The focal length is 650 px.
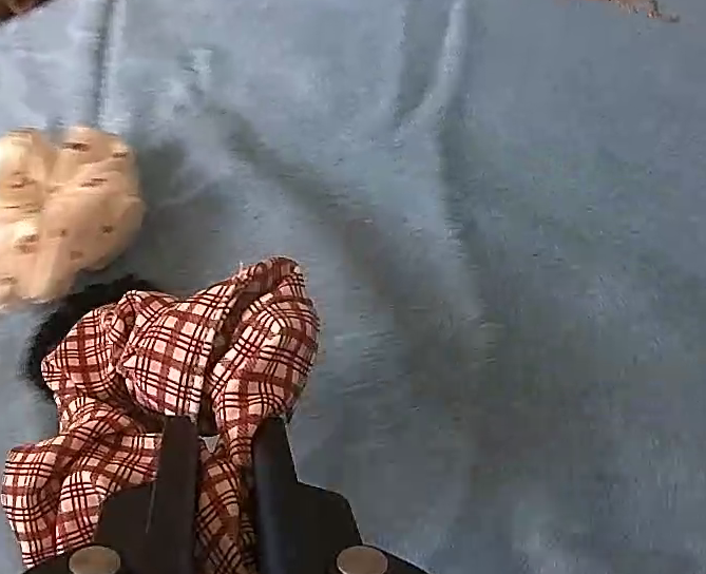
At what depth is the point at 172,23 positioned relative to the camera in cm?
35.2

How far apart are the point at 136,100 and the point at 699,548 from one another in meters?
0.309

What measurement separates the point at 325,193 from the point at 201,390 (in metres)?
0.132

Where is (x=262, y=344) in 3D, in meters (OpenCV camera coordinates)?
(-0.018, 0.012, 0.130)

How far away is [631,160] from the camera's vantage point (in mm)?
222

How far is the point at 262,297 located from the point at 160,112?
0.641ft

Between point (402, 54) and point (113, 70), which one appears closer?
point (402, 54)

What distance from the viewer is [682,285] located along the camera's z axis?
0.189 meters

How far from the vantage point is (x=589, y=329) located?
0.616ft

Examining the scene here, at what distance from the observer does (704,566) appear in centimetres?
13.9

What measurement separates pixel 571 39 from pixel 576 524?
206 millimetres

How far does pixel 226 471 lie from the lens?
0.110 metres

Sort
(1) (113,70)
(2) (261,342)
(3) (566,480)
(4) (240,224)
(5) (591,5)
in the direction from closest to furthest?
(2) (261,342) < (3) (566,480) < (4) (240,224) < (5) (591,5) < (1) (113,70)

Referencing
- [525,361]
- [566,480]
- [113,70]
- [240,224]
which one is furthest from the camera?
[113,70]

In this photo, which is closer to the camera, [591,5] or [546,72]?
[546,72]

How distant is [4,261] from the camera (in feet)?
0.719

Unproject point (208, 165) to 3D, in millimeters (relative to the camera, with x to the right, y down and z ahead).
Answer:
(-61, -52, 267)

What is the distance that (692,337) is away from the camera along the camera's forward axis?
0.178m

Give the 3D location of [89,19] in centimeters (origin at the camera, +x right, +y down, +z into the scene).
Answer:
(-17.3, -18.3, 38.7)

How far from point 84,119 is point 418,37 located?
0.576 ft

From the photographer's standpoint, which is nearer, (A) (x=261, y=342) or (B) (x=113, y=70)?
(A) (x=261, y=342)

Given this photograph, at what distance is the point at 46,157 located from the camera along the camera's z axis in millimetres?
246

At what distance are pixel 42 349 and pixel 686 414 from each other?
8.61 inches
